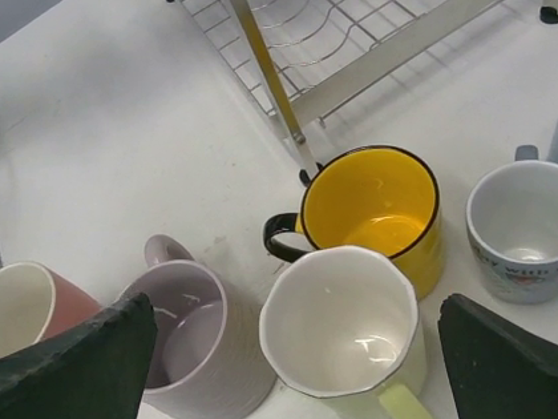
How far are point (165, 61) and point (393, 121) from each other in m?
0.303

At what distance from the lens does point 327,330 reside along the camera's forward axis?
324 mm

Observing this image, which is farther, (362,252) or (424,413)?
(362,252)

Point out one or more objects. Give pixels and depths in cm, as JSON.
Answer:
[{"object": "pale green cup", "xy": [343, 322], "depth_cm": 33.0}]

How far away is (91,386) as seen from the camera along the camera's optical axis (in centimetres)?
10.5

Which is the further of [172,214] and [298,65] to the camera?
[298,65]

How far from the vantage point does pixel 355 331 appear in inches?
13.62

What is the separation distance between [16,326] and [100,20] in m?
0.483

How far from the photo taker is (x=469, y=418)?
0.393 ft

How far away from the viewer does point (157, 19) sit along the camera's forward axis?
0.681 metres

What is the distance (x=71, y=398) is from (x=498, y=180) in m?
0.273

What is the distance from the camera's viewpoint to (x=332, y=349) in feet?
1.115

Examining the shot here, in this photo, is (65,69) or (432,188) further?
(65,69)

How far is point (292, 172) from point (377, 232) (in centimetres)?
11.0

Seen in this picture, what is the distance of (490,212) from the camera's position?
31.5 cm

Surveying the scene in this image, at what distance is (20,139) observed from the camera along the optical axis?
0.645 m

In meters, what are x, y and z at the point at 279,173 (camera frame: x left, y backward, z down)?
(-0.001, -0.474, -0.032)

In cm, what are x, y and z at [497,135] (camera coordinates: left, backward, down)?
(-17.8, -41.7, -6.0)
